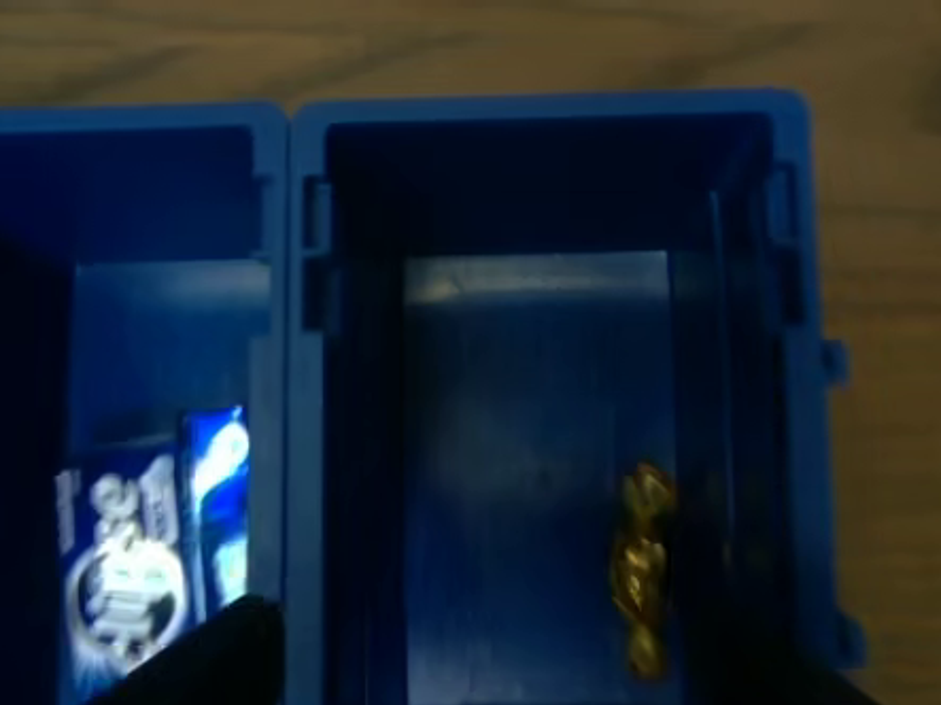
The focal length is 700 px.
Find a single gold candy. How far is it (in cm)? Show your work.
Location: (640, 572)
Edges: (633, 671), (647, 463)
Apparent size = √((647 − 633)² + (671 − 463)²) = 208 px
Real size ≈ 5.7 cm
Distance = focal length × real size / apparent size = 700 × 5.7 / 208 = 19.2 cm
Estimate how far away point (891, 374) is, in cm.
21.7
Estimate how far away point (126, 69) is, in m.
0.23
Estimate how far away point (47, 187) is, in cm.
16.4
